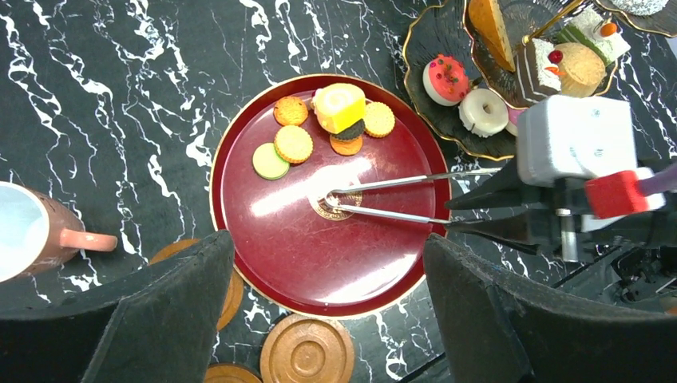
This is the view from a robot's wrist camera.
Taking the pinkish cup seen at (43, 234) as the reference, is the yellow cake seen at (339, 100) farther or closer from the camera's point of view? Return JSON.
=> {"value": "farther"}
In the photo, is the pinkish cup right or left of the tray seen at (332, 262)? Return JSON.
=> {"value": "left"}
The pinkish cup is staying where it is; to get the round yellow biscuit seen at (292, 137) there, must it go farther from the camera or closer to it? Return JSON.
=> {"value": "closer"}
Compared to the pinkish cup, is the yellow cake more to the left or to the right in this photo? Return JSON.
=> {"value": "right"}
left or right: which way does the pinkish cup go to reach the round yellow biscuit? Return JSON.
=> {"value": "right"}
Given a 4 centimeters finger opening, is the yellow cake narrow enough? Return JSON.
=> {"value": false}
